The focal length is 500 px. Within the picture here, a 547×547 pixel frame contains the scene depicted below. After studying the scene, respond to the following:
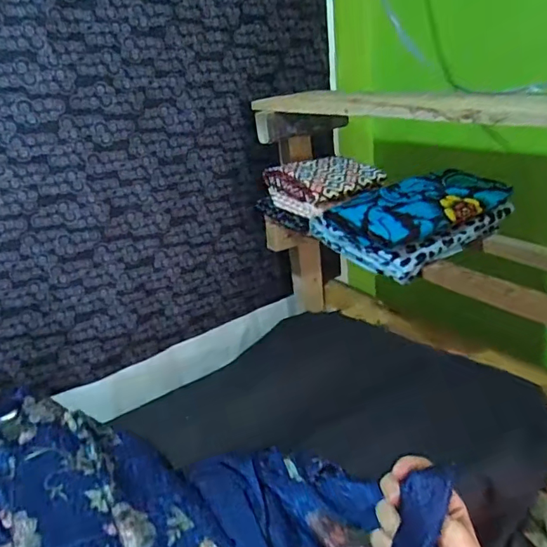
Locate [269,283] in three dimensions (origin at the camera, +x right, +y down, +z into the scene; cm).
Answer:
(-0.9, 2.2, 112.2)

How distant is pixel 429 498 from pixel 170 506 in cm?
36.2

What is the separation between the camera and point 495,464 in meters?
0.710

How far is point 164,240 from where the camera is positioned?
37.36 inches

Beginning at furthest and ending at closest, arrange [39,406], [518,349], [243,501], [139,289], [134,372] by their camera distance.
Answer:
[134,372]
[139,289]
[518,349]
[39,406]
[243,501]

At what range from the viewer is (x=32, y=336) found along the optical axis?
0.860m

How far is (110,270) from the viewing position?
0.896m

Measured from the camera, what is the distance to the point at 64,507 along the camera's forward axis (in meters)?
0.606

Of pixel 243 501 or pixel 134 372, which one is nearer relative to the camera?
pixel 243 501

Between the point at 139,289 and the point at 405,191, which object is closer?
the point at 405,191

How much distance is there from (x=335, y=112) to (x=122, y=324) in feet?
1.776

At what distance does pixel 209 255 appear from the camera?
1.022m

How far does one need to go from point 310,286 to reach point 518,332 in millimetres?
438

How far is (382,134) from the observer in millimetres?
1153

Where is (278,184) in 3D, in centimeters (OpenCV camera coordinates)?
(1.0, -15.9, 89.3)

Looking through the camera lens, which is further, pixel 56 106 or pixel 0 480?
pixel 56 106

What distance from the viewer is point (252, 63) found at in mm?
951

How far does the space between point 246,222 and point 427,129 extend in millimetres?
442

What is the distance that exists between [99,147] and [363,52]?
1.931 ft

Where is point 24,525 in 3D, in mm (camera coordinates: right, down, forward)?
(-287, 291, 573)

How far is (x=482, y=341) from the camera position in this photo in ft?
2.831

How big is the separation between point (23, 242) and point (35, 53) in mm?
288

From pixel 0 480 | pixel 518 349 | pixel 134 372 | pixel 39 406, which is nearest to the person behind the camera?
pixel 0 480
